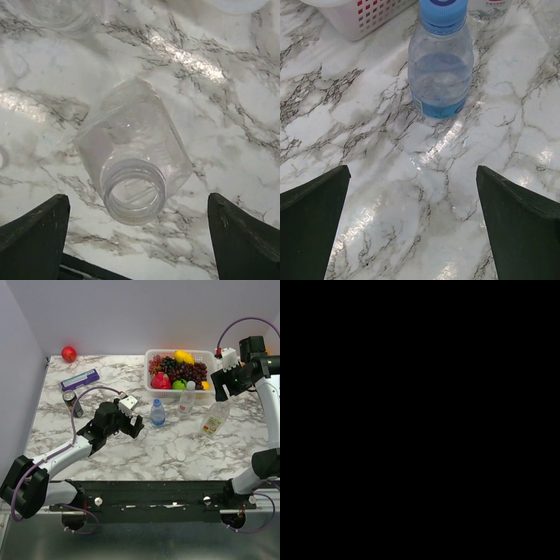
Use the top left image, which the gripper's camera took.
left/right distance from the fingertips to the yellow-green-labelled bottle @ (132, 166)
I'd say 0.4 centimeters to the left.
i need the depth for the yellow-green-labelled bottle @ (132, 166)
Looks like 18.8 centimeters.
